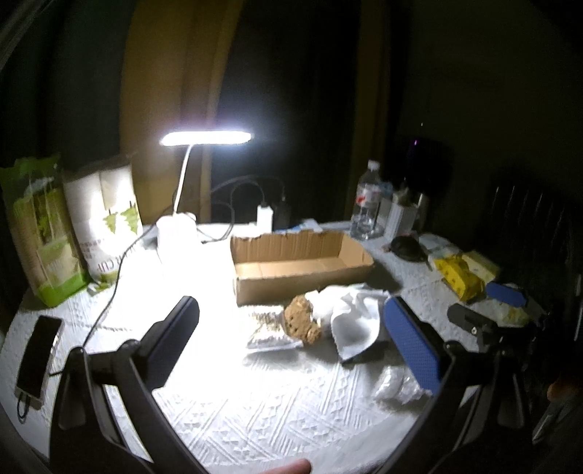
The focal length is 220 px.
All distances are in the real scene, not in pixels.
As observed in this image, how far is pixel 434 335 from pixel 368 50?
1.285 meters

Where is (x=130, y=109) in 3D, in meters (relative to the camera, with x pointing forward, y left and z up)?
(0.375, 0.388, 0.304)

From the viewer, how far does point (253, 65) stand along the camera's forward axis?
0.589m

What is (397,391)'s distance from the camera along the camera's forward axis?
208 millimetres

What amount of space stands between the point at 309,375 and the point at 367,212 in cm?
44.8

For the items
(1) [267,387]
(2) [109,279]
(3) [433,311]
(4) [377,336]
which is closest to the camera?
(1) [267,387]

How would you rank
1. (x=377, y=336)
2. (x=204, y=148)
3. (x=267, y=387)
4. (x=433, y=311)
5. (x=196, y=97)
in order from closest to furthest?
(x=267, y=387) → (x=377, y=336) → (x=433, y=311) → (x=196, y=97) → (x=204, y=148)

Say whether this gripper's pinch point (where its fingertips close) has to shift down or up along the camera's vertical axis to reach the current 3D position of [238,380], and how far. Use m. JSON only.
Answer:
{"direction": "down", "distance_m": 0.150}

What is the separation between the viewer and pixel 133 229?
355mm

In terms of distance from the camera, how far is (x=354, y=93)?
945 mm

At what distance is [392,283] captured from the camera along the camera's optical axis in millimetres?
458

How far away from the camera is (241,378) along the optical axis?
241 millimetres

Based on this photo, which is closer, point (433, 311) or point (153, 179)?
point (433, 311)

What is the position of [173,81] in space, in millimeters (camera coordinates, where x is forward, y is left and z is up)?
(401, 290, 381)

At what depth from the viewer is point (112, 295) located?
27.4 cm

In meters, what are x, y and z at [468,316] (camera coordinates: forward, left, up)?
(0.129, -0.144, -0.065)

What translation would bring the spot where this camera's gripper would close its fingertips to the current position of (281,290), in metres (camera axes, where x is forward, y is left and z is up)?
(0.231, 0.015, -0.056)

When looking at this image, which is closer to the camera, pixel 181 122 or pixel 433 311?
pixel 433 311

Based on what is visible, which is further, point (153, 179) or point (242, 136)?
point (153, 179)

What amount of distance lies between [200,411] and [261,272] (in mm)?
290

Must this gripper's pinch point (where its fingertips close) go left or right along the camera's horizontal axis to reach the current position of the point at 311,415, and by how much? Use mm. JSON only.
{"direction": "right", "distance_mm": 26}

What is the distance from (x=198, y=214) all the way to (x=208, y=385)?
557 millimetres

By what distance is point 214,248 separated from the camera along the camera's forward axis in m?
0.496

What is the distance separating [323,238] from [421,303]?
0.263m

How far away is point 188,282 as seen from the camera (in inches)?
15.03

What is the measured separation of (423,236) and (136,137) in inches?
34.37

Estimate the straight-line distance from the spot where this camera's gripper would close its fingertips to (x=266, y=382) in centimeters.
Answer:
19.2
